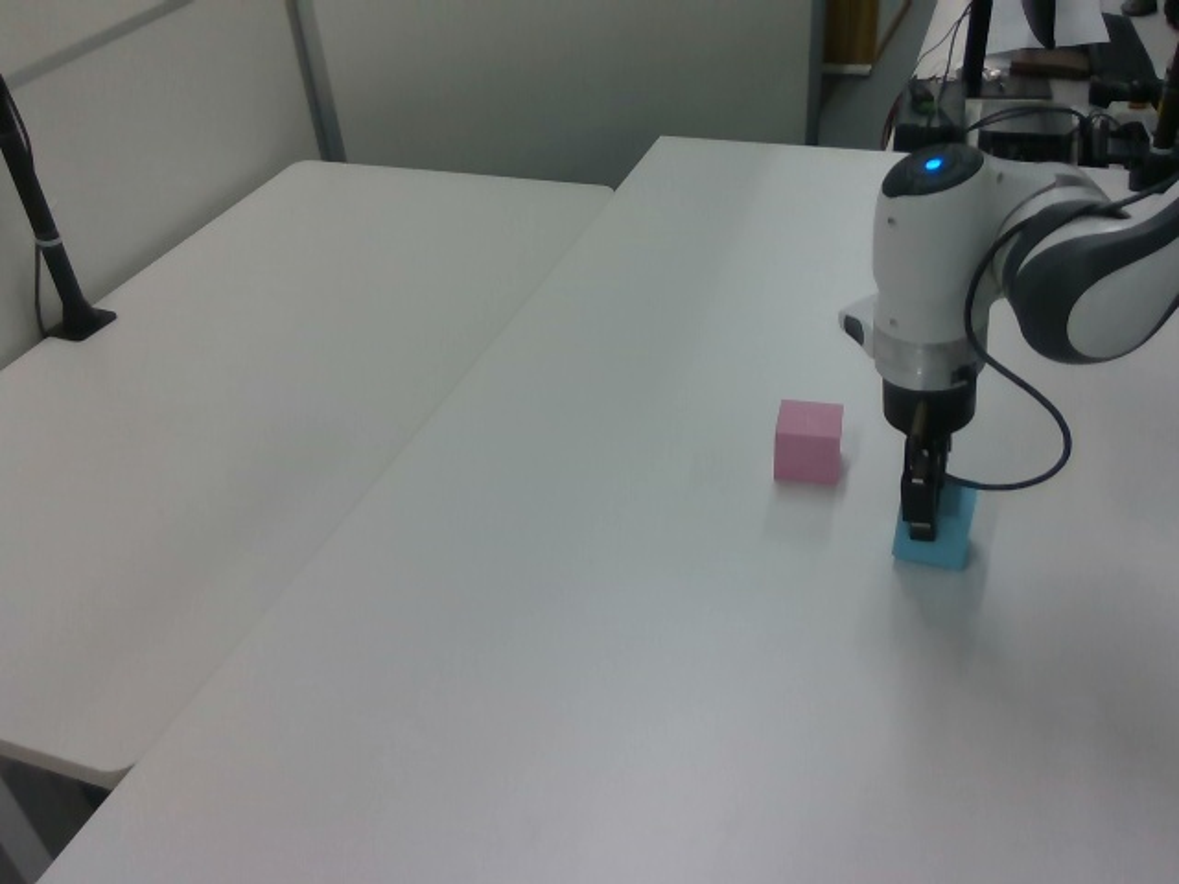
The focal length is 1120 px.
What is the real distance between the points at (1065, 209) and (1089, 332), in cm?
9.7
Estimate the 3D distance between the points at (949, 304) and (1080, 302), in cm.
11.0
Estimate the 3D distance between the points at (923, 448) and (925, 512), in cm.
6.2
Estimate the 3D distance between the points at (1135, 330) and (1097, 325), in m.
0.029
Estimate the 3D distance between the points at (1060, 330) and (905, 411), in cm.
17.9
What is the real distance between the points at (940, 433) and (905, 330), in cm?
10.9
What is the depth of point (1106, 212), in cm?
78.2
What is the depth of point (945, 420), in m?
0.917
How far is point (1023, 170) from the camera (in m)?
0.816
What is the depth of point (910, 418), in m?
0.925
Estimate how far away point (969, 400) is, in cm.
91.9
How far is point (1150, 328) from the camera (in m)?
0.761
